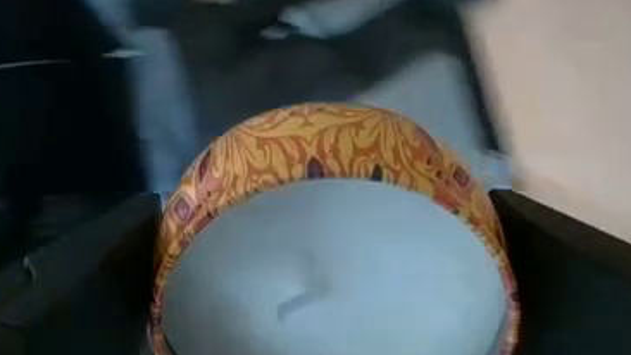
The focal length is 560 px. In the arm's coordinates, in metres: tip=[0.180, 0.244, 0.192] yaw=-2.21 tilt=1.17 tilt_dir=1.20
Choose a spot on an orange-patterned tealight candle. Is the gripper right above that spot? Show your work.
Orange-patterned tealight candle: at (335, 262)
Spot straight below the gripper: right of the picture
Error right in the picture ≈ 0.016 m (measured in the arm's xy plane; from this camera angle, the point appears left of the landing spot)
Error up in the picture ≈ 0.006 m
Picture right, in the arm's axes = (cos(yaw), sin(yaw)) = (cos(-2.21), sin(-2.21)) = (-0.597, -0.803)
Picture up, in the arm's axes = (-sin(yaw), cos(yaw)) = (0.803, -0.597)
Move = error right × picture right + error up × picture up = 0.016 × (-0.597, -0.803) + 0.006 × (0.803, -0.597) = (-0.005, -0.016) m
New position = tip + move = (0.180, 0.244) + (-0.005, -0.016) = (0.175, 0.228) m
Distance to move = √((-0.005)² + (-0.016)²) = 0.017 m
Lined up (within 0.02 m)? 0.017 < 0.02, so yes
